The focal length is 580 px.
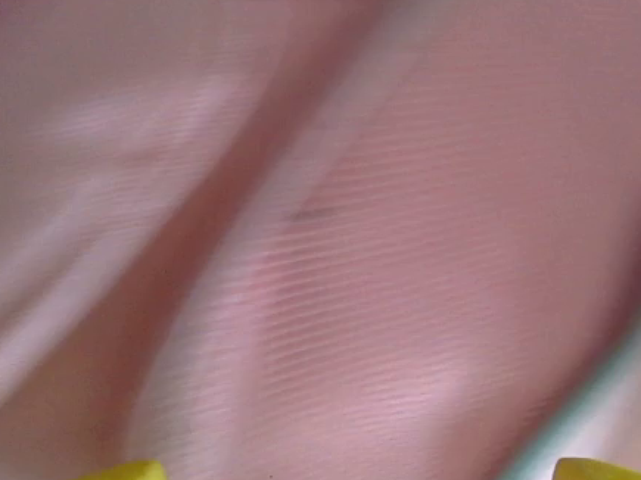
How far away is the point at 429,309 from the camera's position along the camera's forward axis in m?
0.128

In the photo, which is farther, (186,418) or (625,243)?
(625,243)

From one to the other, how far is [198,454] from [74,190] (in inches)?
2.07

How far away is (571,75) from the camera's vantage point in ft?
0.483

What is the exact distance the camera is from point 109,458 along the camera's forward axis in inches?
4.26

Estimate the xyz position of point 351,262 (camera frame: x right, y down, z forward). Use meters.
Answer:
(0.007, 0.005, 0.121)

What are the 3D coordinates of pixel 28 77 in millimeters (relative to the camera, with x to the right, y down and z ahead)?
(-48, -27, 98)

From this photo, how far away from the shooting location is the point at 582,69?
0.488 feet

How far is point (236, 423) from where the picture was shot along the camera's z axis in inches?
4.38

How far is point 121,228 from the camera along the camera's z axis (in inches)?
4.17

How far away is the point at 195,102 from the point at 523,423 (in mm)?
104

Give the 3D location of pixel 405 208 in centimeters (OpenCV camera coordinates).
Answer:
(1.9, -0.7, 12.6)

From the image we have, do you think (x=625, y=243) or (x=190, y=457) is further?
(x=625, y=243)

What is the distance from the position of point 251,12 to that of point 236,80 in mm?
14

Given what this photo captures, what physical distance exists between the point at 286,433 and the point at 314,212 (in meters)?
0.045

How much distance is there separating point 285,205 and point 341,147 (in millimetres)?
17

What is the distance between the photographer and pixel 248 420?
0.369ft

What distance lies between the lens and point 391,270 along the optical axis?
125 mm

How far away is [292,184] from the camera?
11.5 centimetres

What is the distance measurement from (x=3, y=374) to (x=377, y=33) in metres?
0.096
